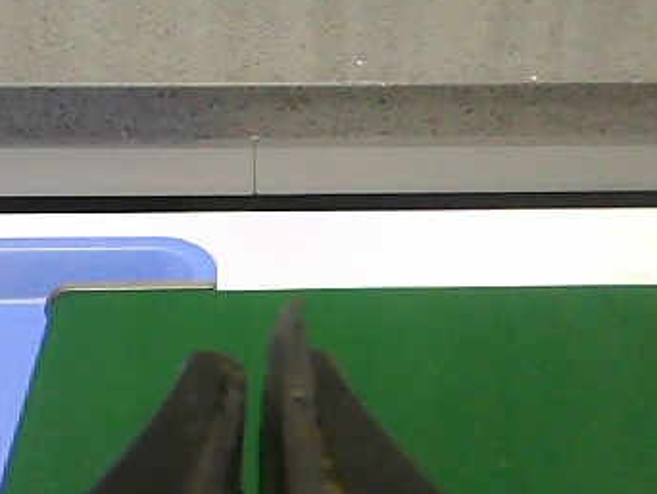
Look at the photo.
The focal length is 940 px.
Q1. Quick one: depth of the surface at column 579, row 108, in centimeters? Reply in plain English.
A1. The estimated depth of the surface at column 579, row 108 from the camera is 60.9 centimeters.

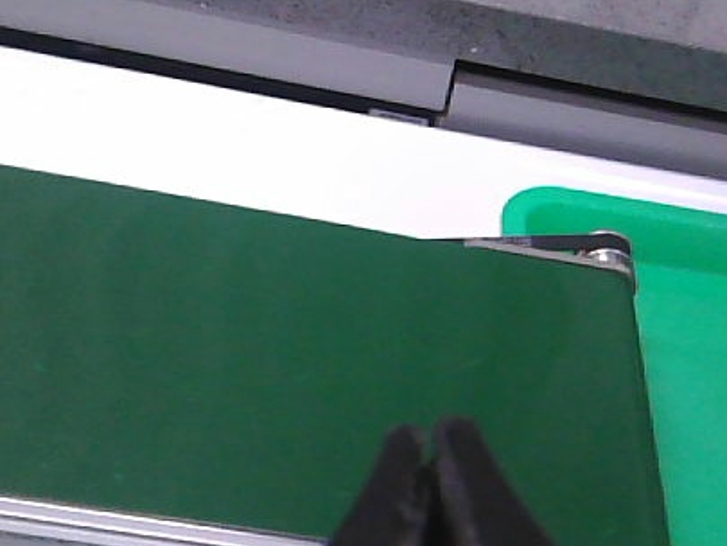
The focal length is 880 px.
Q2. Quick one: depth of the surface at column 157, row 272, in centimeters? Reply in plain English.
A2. The estimated depth of the surface at column 157, row 272 from the camera is 35.6 centimeters.

